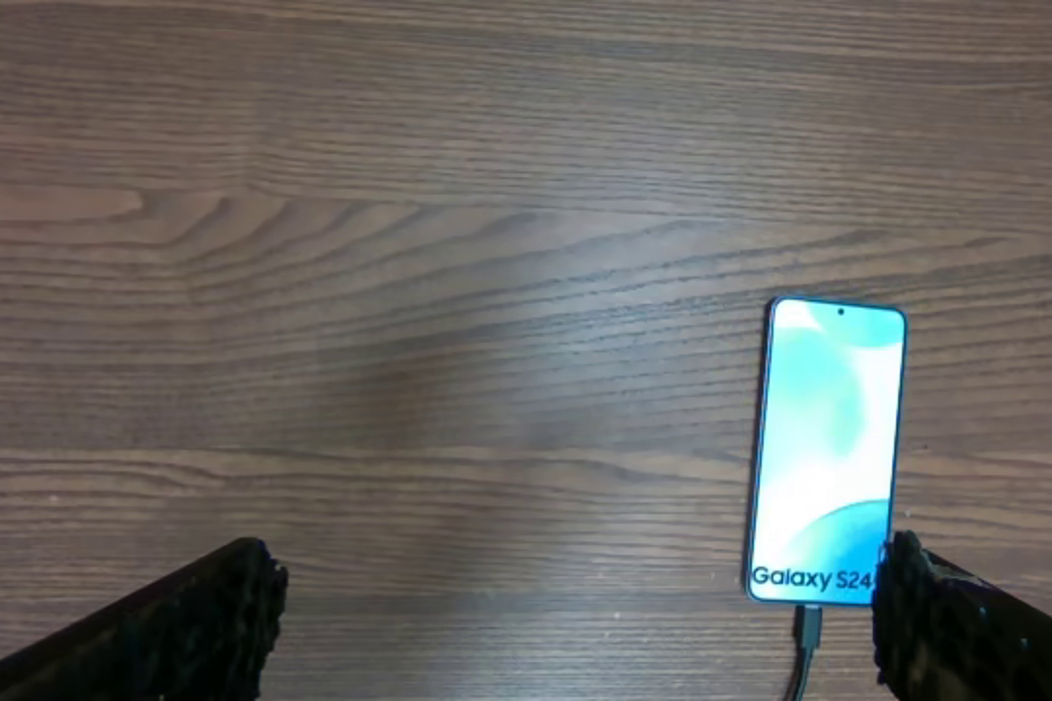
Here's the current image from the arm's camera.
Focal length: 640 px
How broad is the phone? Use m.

0.077

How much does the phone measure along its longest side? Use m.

0.158

